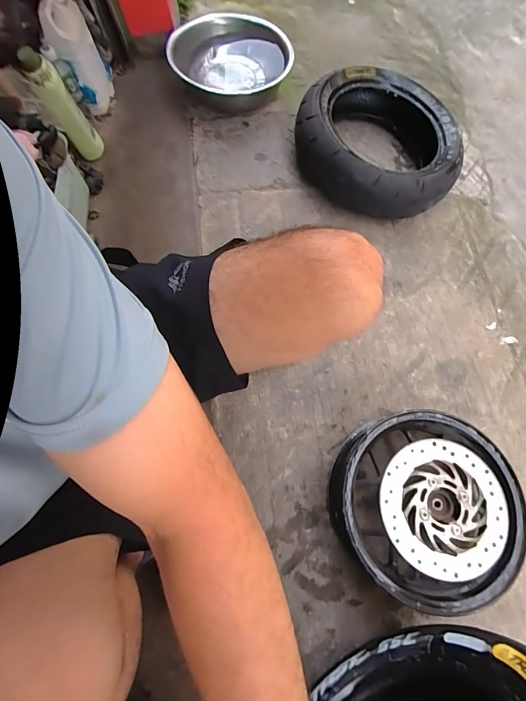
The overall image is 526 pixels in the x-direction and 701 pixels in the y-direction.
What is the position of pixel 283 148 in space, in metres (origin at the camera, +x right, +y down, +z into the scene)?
(0.059, -0.580, 0.959)

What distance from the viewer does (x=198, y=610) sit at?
7.42 inches

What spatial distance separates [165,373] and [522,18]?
6.870ft

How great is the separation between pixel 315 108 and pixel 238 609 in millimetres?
1024

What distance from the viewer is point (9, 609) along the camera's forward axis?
25.4 cm

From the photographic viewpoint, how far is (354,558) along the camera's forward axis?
0.664m

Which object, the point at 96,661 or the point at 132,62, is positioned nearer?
the point at 96,661

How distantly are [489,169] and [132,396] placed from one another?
1.464m

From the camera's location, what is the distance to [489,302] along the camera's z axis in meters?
0.921

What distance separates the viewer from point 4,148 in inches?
5.92

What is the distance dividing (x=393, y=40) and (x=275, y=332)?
1.557 meters

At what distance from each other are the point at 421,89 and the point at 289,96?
0.398 meters

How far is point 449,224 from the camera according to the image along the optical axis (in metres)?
1.016

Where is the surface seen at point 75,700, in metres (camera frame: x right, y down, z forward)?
(-0.126, 0.234, 0.224)

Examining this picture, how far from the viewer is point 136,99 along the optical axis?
1051 millimetres

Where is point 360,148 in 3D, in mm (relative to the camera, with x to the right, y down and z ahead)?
(301, -627, 1036)

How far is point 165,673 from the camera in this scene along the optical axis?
1.939ft

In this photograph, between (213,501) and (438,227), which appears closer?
(213,501)

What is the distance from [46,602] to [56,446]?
186 millimetres

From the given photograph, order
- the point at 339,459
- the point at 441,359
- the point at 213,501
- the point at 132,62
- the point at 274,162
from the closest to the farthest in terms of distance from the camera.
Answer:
the point at 213,501, the point at 339,459, the point at 441,359, the point at 274,162, the point at 132,62

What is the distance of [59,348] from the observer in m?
0.159

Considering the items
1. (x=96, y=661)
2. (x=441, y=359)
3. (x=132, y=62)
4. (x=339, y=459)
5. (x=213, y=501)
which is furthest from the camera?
(x=132, y=62)

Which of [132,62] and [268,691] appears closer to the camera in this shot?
[268,691]
